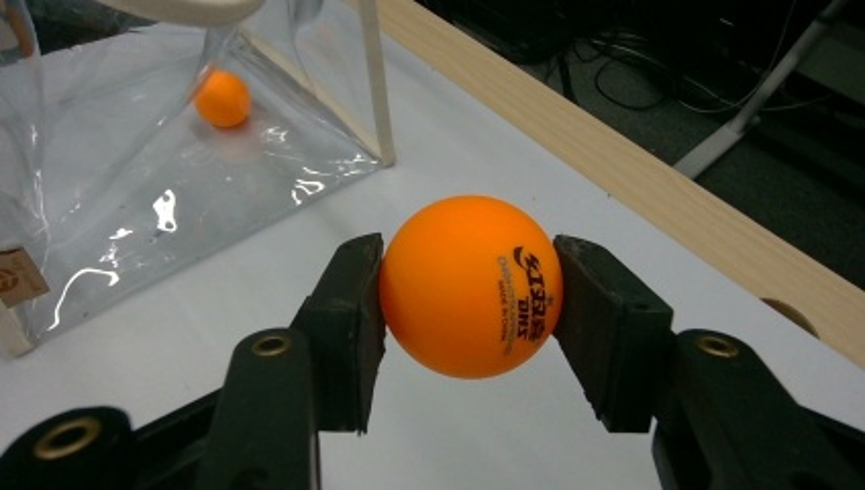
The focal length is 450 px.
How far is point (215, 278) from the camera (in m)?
0.266
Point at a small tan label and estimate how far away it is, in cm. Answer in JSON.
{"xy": [23, 280], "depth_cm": 21.9}
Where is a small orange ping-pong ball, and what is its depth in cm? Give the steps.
Position in the image: (223, 101)
Edges: (212, 124), (236, 76)
Apparent span = √((236 − 212)² + (124 − 76)²) = 54 px
Actual span ≈ 3.9 cm
Depth = focal length × actual span ÷ apparent span = 450 × 3.9 ÷ 54 = 32.5 cm
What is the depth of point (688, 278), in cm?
29.5
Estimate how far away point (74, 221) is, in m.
0.281
